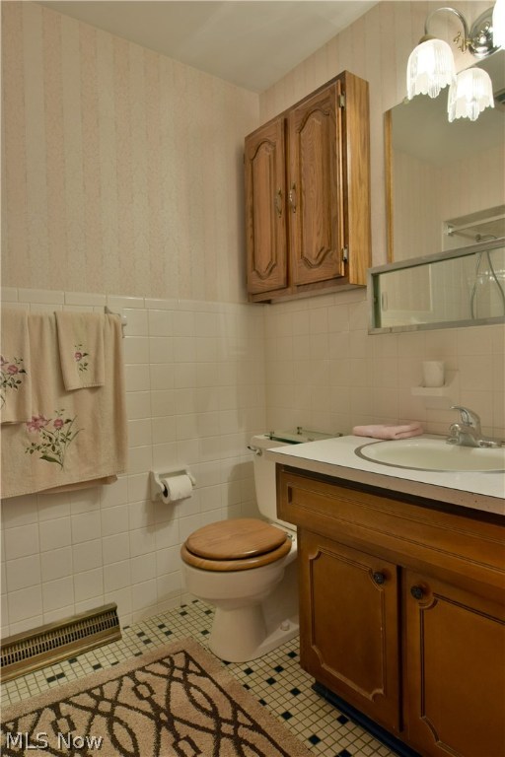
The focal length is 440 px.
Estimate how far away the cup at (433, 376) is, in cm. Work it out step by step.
Edge pixels: (433, 360), (433, 388)
True size ≈ 8.9 cm
Size in pixels = 388 - 360 = 28 px
Depth = focal length * true size / size in pixels = 440 * 8.9 / 28 = 139.9 cm
